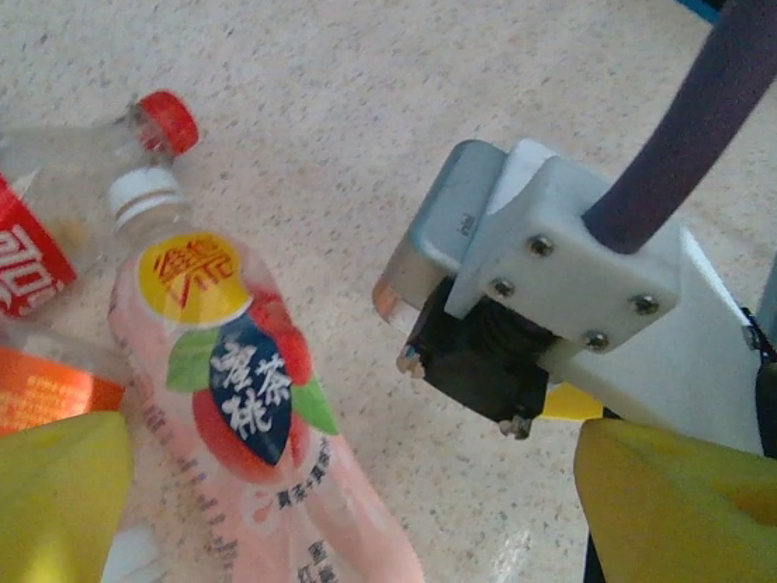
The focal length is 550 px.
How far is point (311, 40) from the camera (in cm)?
34.2
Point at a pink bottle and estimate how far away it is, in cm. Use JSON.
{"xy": [214, 347], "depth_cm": 18.4}
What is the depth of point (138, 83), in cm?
30.0
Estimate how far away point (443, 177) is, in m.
0.104
